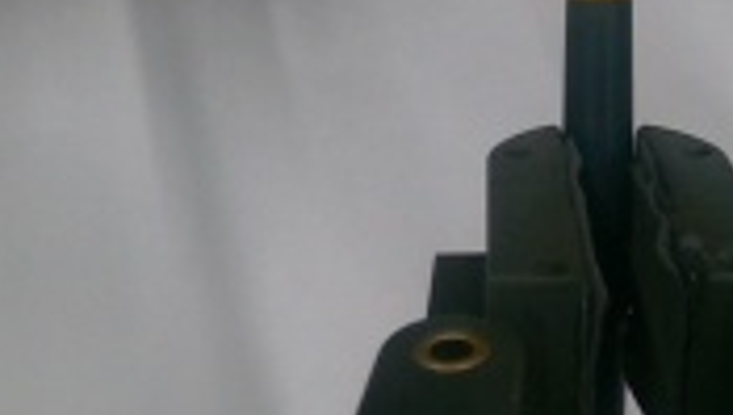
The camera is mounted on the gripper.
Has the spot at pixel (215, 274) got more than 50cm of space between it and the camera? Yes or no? No
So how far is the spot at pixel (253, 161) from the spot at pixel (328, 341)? Approx. 5.9cm
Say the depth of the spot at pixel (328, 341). Approx. 23.7cm
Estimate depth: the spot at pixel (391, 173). Approx. 25.8cm
